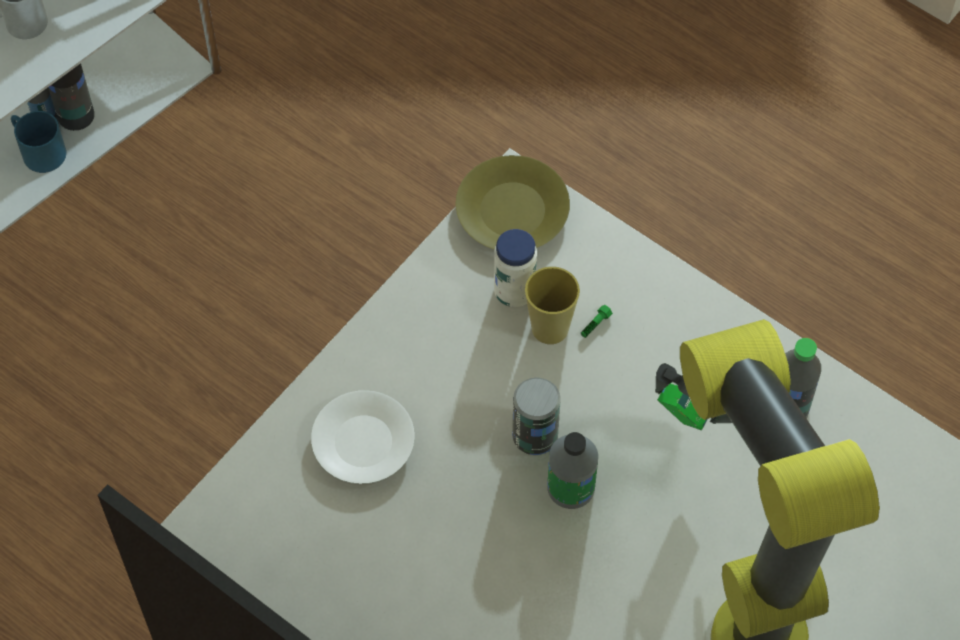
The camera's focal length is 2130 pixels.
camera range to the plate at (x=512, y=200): 3.25 m
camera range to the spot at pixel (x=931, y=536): 2.99 m
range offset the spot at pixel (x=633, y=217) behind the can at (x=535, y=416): 1.35 m
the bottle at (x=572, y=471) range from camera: 2.91 m
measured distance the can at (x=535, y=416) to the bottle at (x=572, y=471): 0.09 m
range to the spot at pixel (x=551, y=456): 2.93 m
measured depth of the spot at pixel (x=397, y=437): 3.05 m
